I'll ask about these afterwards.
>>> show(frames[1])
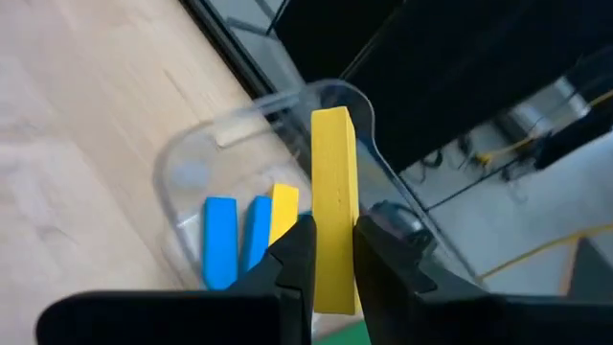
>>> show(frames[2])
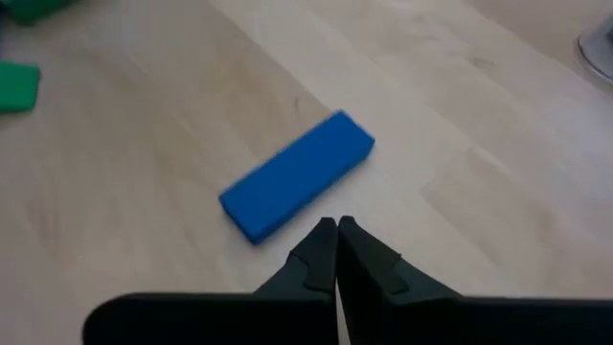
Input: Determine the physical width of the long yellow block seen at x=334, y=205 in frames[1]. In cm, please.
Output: about 1.8 cm
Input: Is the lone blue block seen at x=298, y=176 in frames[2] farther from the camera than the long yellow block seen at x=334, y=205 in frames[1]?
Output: yes
